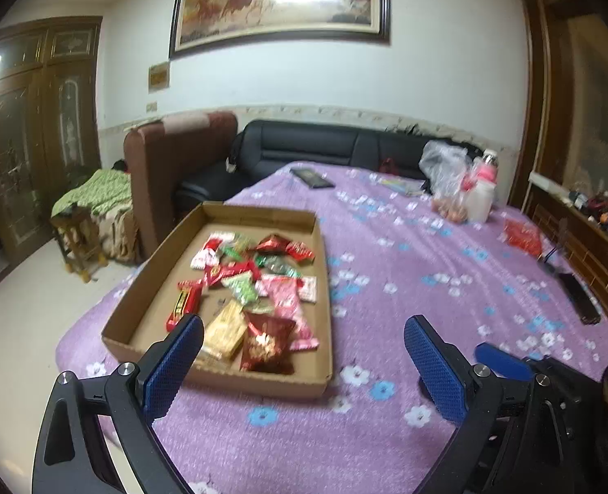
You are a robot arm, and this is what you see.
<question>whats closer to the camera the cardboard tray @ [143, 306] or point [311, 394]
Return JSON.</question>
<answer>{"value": "point [311, 394]"}</answer>
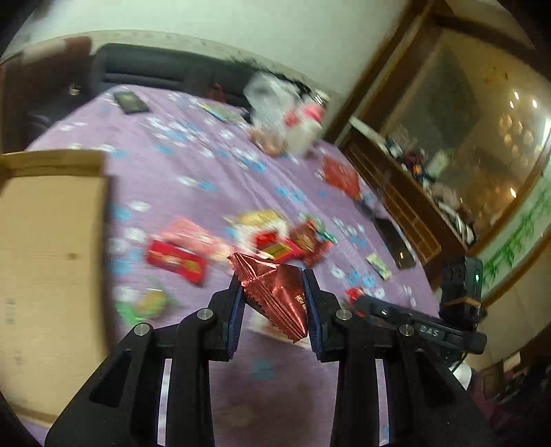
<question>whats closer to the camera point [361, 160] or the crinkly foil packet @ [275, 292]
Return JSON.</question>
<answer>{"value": "crinkly foil packet @ [275, 292]"}</answer>
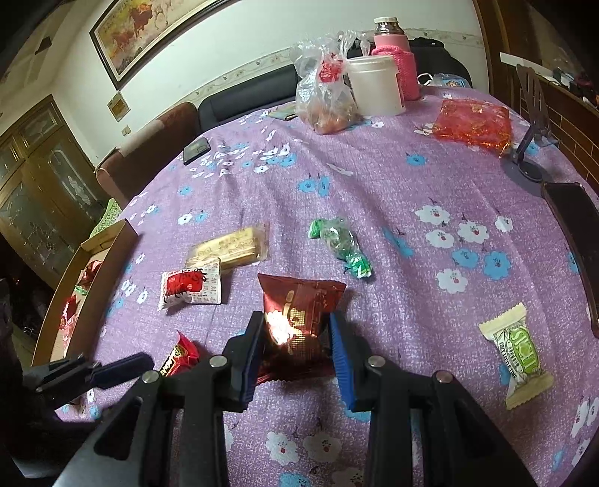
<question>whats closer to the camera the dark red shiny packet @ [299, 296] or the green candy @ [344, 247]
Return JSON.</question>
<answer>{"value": "dark red shiny packet"}</answer>
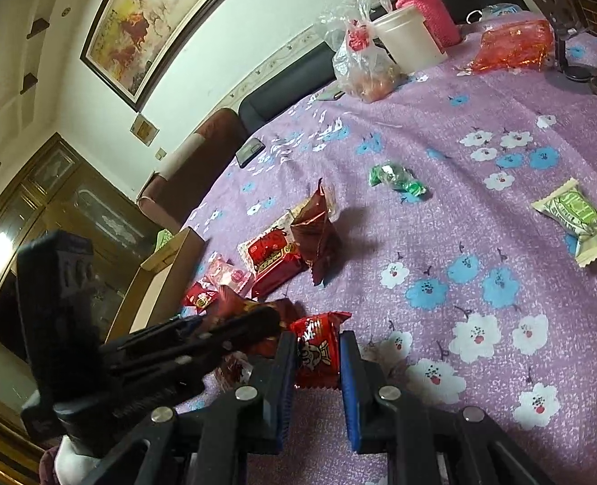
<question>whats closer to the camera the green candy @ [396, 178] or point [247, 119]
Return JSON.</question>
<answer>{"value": "green candy @ [396, 178]"}</answer>
